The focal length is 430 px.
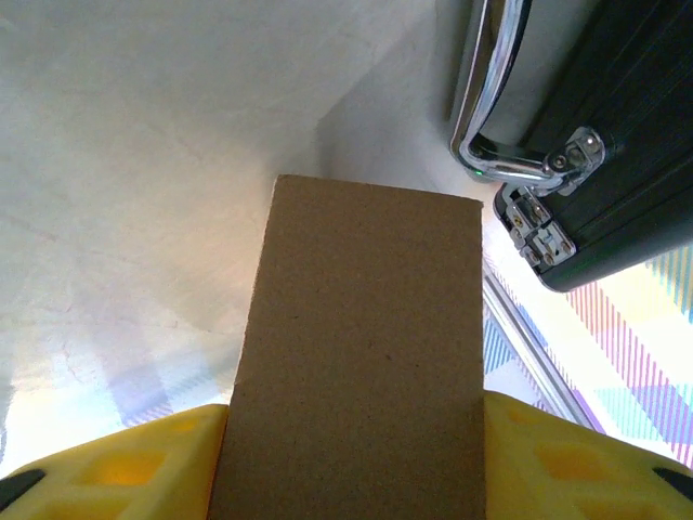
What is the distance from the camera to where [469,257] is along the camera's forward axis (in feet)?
0.30

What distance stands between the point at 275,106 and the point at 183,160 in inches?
0.86

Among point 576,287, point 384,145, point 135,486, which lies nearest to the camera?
point 135,486

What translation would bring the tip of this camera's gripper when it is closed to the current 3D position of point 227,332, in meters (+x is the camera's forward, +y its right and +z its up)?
(0.135, -0.061, -0.003)

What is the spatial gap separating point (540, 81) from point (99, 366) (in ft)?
0.65

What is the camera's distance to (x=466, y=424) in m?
0.08

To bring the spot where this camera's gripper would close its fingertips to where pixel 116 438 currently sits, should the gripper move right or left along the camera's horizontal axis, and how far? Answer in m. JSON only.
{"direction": "left", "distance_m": 0.039}

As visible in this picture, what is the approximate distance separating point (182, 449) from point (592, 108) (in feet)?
0.43

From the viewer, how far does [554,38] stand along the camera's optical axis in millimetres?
114

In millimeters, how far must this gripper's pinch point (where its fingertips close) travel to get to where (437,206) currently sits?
52

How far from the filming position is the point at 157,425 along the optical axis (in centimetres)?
7.6

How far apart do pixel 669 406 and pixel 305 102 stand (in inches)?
27.79

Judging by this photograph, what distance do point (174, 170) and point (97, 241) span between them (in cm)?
2.7

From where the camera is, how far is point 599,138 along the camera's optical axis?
11.9 centimetres

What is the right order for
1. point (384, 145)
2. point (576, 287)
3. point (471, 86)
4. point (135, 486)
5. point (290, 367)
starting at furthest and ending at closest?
point (576, 287), point (384, 145), point (471, 86), point (290, 367), point (135, 486)

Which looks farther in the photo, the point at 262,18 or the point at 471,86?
the point at 471,86

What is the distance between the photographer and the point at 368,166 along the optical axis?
0.432 ft

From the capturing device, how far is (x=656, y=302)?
515 millimetres

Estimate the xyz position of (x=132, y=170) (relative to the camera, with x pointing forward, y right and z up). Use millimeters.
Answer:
(82, -40, 18)

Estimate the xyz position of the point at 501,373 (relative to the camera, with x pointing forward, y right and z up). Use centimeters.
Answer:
(82.1, 31.3, -21.7)

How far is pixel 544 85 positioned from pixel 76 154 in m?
0.14

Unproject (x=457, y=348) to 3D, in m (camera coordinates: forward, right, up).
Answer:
(0.084, 0.023, -0.017)

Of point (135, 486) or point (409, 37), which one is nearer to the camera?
point (135, 486)

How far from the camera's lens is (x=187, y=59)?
6.5 centimetres

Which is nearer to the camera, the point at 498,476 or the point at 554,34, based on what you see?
the point at 498,476

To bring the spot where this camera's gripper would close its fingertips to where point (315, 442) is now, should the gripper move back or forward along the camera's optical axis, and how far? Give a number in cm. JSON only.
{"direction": "back", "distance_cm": 1.8}

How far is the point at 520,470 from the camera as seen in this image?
0.200 ft
